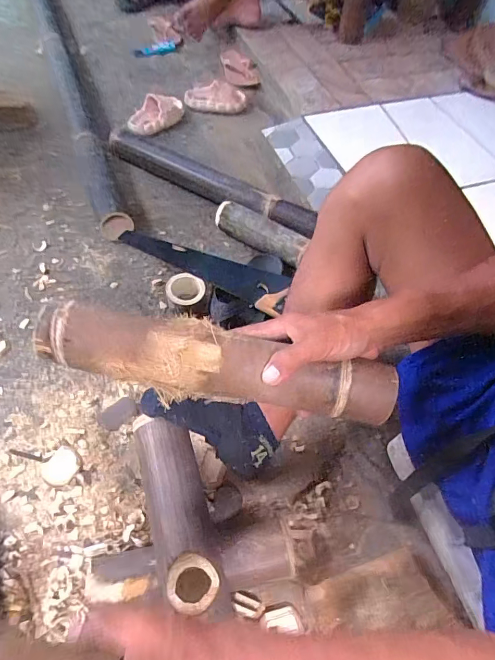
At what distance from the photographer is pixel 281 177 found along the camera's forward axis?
105.1cm

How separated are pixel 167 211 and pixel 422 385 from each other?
754 mm

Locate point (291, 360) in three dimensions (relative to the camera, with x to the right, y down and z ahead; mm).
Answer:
(40, 31, 370)

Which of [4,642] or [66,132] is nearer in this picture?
[4,642]

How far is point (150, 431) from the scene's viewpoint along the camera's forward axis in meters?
0.556

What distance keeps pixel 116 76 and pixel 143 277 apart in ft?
2.394

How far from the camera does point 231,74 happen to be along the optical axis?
1.351 meters

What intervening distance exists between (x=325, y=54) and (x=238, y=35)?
0.984 feet

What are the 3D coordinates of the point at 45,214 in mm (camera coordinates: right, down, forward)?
(-464, -256, 976)

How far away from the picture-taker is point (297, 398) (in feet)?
1.267

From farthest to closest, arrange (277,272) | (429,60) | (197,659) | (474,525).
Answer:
(429,60) → (277,272) → (474,525) → (197,659)

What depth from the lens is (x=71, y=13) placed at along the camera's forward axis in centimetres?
149.1

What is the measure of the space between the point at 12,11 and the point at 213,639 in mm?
1951

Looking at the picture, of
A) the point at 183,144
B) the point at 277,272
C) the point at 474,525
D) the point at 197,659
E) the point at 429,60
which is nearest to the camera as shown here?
the point at 197,659

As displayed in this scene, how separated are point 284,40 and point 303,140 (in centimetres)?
49.8

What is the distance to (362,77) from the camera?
1.331m

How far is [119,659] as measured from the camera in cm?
26.8

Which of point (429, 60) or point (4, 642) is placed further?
point (429, 60)

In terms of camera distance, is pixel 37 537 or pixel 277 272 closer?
pixel 37 537

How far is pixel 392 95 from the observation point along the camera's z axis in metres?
1.277

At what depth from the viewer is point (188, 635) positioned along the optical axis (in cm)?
28.3

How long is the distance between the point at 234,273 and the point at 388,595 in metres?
0.618

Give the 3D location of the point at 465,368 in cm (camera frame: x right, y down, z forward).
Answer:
(24.6, 4.6, 45.4)
